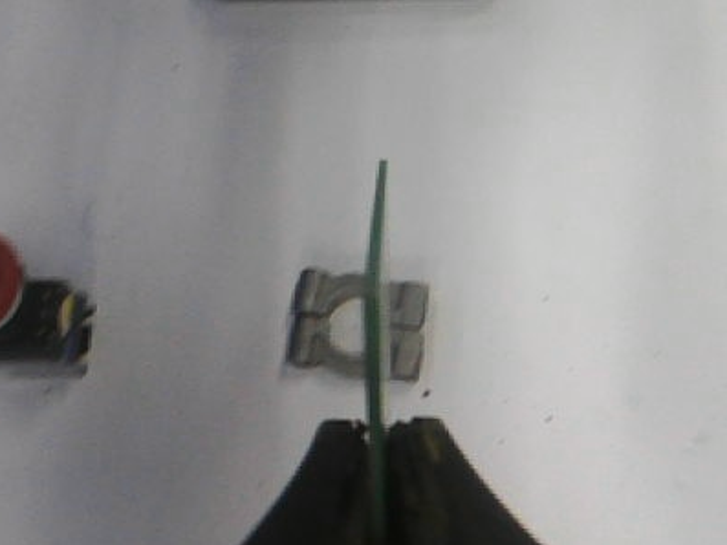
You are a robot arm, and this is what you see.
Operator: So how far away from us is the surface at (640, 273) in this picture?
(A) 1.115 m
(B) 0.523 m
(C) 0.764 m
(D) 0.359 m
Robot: D
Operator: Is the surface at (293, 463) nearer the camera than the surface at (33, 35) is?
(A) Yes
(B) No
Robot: A
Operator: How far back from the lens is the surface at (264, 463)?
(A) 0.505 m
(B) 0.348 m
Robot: B
